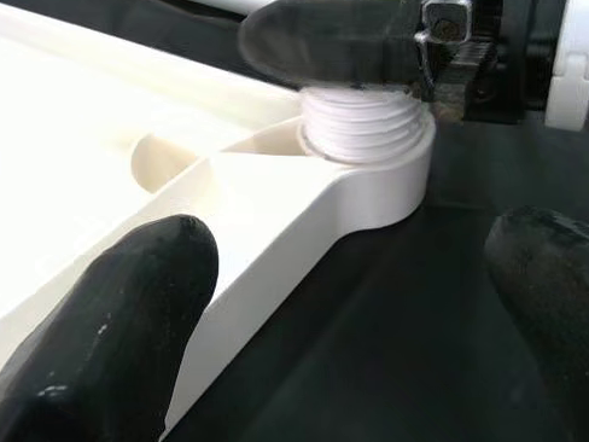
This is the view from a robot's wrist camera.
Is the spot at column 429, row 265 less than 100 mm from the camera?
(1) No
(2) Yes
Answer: 1
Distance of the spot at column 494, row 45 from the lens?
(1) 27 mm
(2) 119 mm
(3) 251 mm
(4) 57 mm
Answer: 2
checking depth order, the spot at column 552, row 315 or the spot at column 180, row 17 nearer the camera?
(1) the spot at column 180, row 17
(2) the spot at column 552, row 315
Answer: 2
